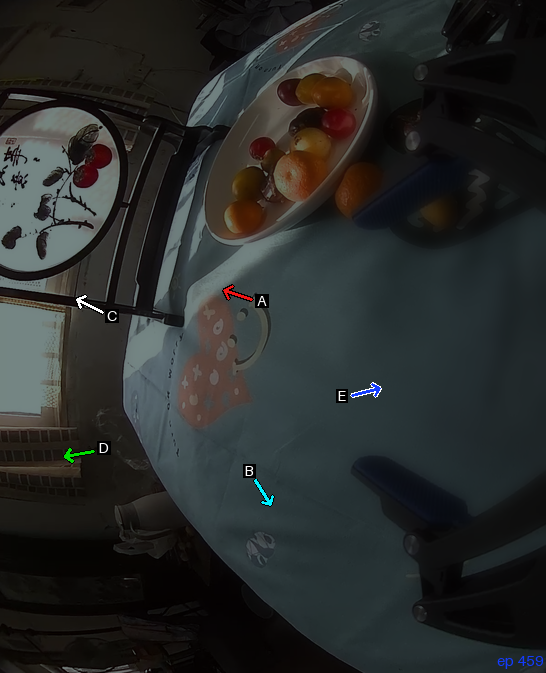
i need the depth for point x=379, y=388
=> 6.9 inches
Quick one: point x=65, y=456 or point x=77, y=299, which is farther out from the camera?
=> Point x=65, y=456
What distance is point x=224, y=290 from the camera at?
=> 12.4 inches
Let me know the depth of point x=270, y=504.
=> 8.7 inches
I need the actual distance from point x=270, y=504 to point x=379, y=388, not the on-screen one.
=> 5.7 inches
